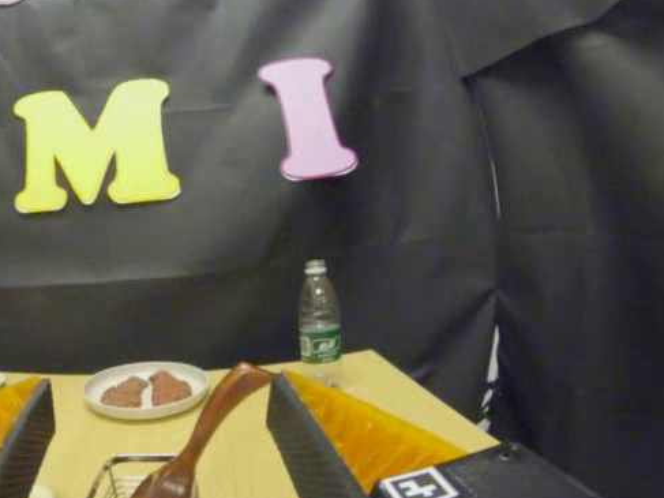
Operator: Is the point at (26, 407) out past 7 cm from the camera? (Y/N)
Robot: Y
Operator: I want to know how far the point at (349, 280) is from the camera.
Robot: about 95.3 cm
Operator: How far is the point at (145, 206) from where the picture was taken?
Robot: about 80.7 cm
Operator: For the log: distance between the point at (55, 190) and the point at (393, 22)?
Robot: about 90.8 cm
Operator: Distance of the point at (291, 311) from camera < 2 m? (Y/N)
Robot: Y
